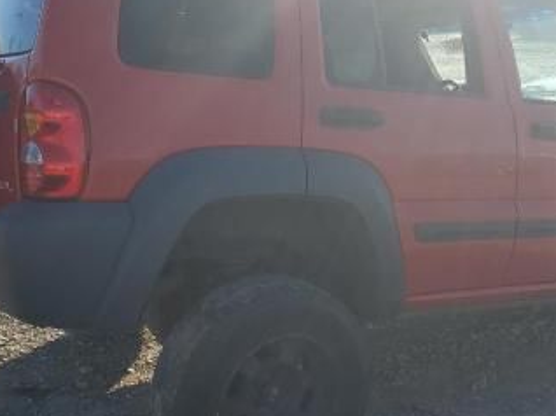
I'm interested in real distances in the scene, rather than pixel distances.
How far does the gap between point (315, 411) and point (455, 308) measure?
0.84 meters

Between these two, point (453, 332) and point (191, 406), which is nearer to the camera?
point (191, 406)

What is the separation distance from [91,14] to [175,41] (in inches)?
11.2

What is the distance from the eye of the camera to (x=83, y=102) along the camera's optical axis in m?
2.84

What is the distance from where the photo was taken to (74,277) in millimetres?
2887

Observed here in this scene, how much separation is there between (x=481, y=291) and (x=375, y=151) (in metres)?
0.88

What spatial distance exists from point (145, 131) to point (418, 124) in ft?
3.59

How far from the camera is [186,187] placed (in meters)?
2.93

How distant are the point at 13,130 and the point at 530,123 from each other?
2077mm

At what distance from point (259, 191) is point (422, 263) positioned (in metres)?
0.83

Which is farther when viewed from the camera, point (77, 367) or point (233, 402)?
point (77, 367)

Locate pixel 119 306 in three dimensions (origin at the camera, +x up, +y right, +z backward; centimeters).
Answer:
(-33, -52, -295)

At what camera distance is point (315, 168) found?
3.13 meters

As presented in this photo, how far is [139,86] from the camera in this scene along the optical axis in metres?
2.89

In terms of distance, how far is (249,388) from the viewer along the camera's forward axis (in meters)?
3.12

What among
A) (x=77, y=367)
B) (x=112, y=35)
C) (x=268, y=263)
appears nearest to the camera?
(x=112, y=35)

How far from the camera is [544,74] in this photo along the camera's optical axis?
3.84m

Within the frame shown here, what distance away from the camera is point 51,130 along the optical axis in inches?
111

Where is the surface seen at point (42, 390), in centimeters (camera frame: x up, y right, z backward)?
(-83, -106, -408)

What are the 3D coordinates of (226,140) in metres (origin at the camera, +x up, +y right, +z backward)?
(0.23, -0.17, -3.02)

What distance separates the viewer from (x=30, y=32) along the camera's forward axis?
2.96 meters

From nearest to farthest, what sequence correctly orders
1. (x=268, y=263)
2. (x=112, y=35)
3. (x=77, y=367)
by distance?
(x=112, y=35), (x=268, y=263), (x=77, y=367)

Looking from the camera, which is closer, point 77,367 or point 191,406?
point 191,406
